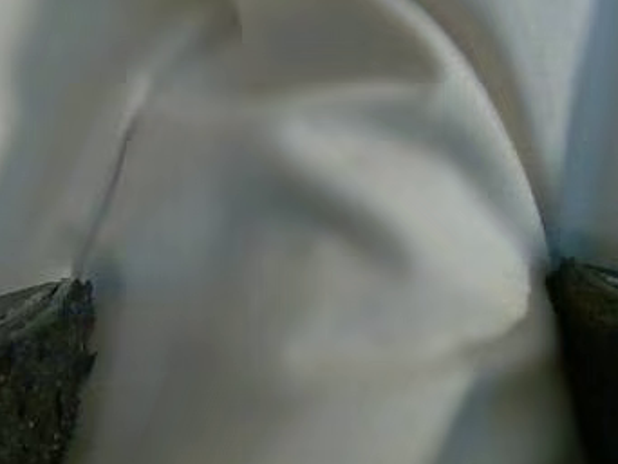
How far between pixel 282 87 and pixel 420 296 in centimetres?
3.5

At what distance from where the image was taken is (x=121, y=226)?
0.11m

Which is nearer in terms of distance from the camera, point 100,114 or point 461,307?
point 461,307

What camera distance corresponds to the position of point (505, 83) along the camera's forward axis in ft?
0.32

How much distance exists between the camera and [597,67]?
0.10 metres

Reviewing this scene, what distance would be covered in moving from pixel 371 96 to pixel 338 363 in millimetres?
35

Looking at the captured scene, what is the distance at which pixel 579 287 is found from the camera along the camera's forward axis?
9.3cm

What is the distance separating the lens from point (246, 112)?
0.10 metres

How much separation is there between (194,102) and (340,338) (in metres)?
0.04

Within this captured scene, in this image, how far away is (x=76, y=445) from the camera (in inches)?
3.55

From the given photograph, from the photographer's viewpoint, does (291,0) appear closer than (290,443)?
No

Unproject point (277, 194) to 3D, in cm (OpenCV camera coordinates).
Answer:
(-0.4, -0.5, 9.4)

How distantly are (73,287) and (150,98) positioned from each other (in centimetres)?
3.6

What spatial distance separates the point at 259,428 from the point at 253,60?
0.175ft

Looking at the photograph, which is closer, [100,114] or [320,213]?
[320,213]

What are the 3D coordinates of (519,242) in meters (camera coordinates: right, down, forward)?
(0.027, 0.001, 0.097)

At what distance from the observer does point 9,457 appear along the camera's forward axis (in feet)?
0.24

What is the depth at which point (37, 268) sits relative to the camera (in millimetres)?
109

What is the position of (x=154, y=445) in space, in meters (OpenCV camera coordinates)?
(-0.018, 0.025, 0.086)

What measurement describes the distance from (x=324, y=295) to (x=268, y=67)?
3.7 cm

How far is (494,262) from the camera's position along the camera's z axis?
0.310ft
